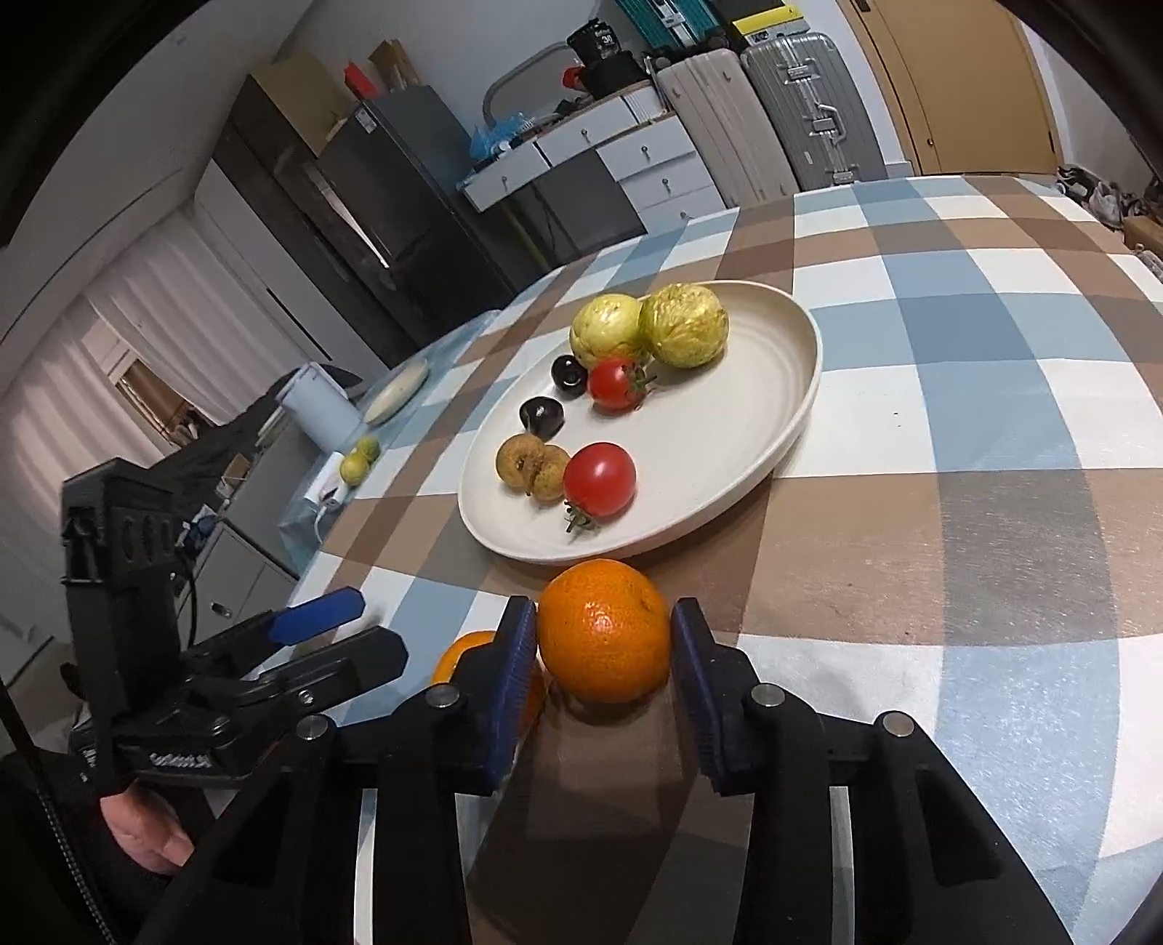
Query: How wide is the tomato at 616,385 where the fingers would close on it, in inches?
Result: 1.3 in
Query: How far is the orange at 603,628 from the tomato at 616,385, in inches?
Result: 5.8 in
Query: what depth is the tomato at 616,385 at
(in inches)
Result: 8.9 in
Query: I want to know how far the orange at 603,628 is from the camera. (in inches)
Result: 4.4 in
